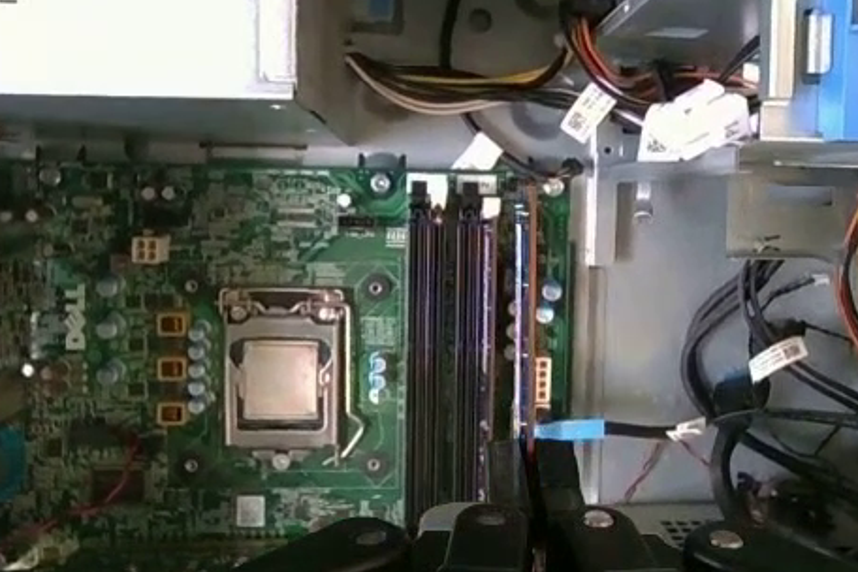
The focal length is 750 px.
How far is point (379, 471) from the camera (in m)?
0.316
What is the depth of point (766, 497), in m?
0.319
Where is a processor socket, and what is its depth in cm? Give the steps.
Position in the image: (286, 333)
Endpoints: (288, 289), (293, 449)
Apparent span = sqrt((293 - 288)^2 + (449 - 289)^2) = 160 px
Real span: about 6.7 cm
Distance from the camera = focal length * real span / apparent span = 750 * 6.7 / 160 = 31.4 cm
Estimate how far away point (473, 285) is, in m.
0.307
